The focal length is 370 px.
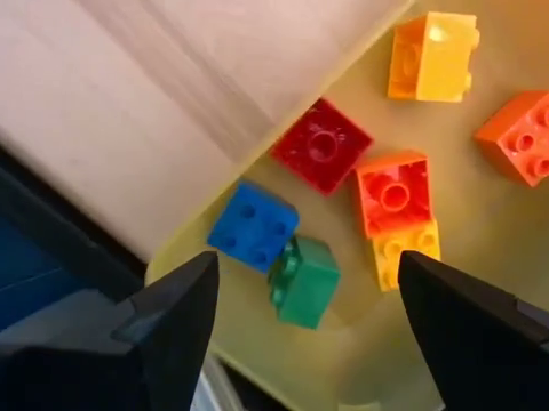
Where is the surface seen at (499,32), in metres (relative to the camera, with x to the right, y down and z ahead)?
(0.103, -0.079, 0.167)

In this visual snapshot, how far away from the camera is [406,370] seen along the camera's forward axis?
7.04 inches

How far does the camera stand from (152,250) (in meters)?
0.190

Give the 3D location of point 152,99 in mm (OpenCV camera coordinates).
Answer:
(-55, -48, 168)

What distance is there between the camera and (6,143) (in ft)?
0.556

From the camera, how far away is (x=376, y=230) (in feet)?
0.563

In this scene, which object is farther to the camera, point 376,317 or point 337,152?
point 376,317

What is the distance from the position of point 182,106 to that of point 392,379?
0.163 metres

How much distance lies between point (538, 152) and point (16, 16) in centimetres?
23.2

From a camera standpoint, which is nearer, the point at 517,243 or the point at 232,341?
the point at 232,341

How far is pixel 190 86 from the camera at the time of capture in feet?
0.548

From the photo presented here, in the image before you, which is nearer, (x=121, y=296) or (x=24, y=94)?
(x=24, y=94)

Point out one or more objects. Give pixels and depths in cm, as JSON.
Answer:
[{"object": "yellow plastic tray", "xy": [487, 247], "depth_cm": 19.7}]

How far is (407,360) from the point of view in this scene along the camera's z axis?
18.4 cm

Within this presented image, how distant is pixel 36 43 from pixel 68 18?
1.8 cm

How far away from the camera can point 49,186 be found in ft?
0.581

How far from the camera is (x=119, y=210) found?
18.2cm

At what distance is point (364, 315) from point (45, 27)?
207 millimetres
